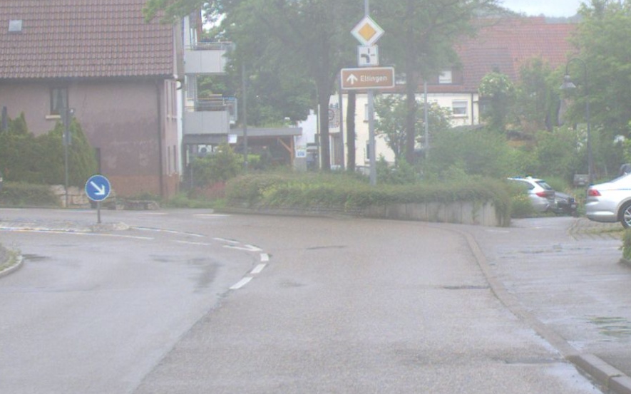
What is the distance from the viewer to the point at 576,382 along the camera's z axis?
1735 cm

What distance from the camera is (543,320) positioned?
77.9ft

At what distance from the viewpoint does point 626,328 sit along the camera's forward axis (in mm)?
22428

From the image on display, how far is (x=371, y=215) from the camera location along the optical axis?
58.7 metres

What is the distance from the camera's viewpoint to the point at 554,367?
18.9 metres

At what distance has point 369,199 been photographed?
5943cm

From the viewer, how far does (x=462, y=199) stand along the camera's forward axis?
5882 centimetres

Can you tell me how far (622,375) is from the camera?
56.1 feet

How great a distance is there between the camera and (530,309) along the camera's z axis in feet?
84.5
